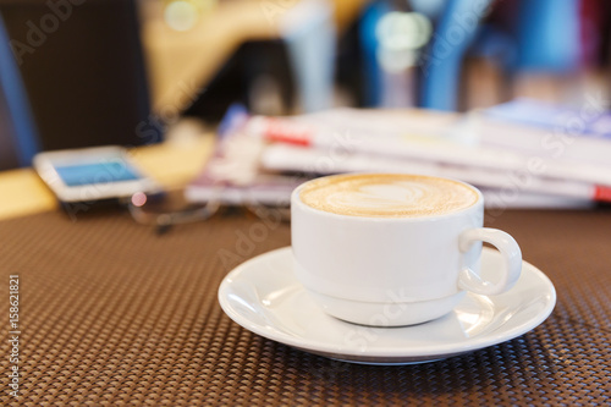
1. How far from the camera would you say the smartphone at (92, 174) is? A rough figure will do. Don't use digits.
seventy-four centimetres
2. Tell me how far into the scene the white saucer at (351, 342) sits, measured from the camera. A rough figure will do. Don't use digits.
forty-five centimetres
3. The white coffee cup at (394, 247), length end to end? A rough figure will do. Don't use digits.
eleven centimetres
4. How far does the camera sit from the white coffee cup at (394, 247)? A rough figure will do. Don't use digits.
forty-four centimetres
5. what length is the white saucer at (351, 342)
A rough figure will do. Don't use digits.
fifteen centimetres
